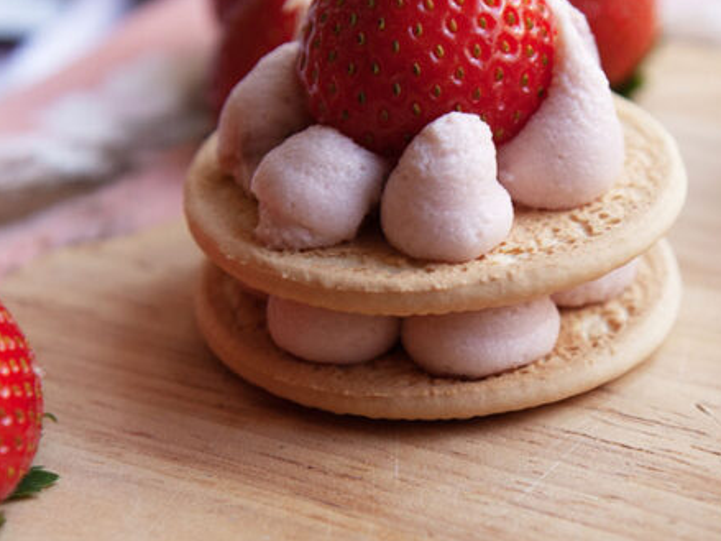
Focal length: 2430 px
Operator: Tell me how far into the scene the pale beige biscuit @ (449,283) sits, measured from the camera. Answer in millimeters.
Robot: 298 mm.
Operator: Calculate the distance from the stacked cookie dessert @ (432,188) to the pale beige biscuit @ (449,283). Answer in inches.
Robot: Roughly 0.5 in.
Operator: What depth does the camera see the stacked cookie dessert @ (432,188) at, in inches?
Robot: Roughly 11.7 in.
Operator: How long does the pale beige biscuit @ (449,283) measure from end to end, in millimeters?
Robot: Somewhere around 59 mm.
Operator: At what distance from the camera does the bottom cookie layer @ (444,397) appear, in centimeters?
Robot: Its depth is about 31.0 cm.
